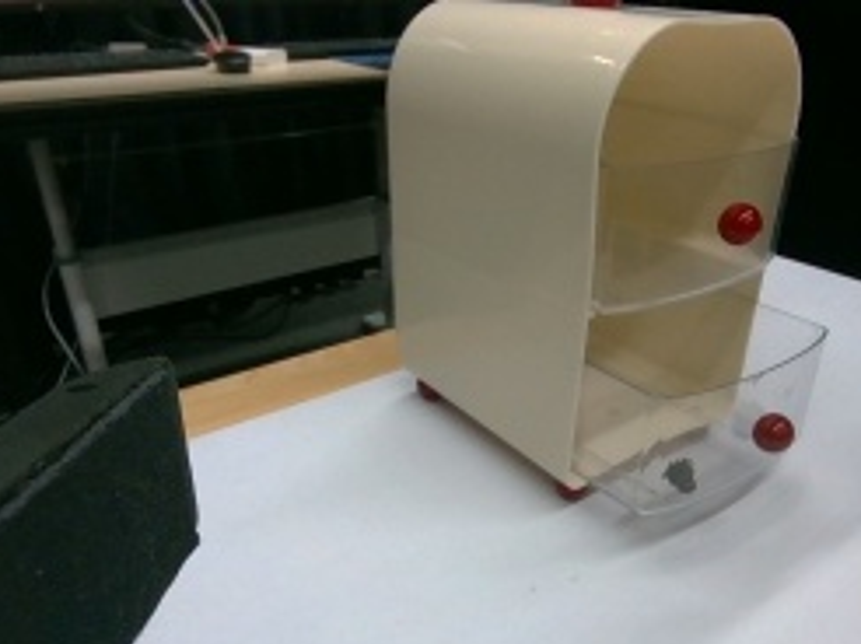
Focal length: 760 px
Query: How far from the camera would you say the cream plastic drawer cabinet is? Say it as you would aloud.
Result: two hundred ninety-three millimetres
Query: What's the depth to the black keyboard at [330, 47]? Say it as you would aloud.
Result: one thousand six hundred fifty-eight millimetres
